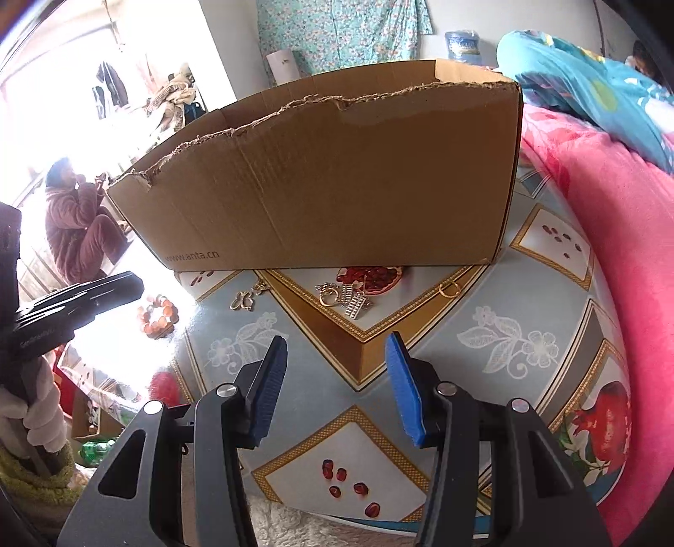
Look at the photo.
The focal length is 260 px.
(1) From where this photo was taken, how far away is the point at (212, 140)? Tell me briefly.
Solution: The depth is 11.1 centimeters.
(2) From this vantage point, how far off is the point at (175, 183)? Tell me briefly.
Solution: Looks like 13.8 centimeters.
(3) Could you check which is nearer to the camera, the point at (336, 404) or the point at (332, 210)? Tell me briefly.
Solution: Going with the point at (336, 404).
(4) please estimate depth for the point at (496, 248)
Tell me briefly.
Solution: 13.6 centimeters, roughly.
(5) I'd like to know the distance between the point at (454, 236) and the point at (212, 140). Tell me briefly.
Solution: My estimate is 14.4 centimeters.
(6) Given 6 centimeters, is the point at (454, 236) nearer the camera than that?
Solution: nope
(7) what's the real distance the point at (336, 404) to the point at (398, 211)
Tell me briefly.
Solution: 10.6 centimeters or so.
(8) Tell me how far into the scene the point at (398, 211) sits, measured from the camera. Tell me briefly.
Solution: The point at (398, 211) sits about 13.2 centimeters away.
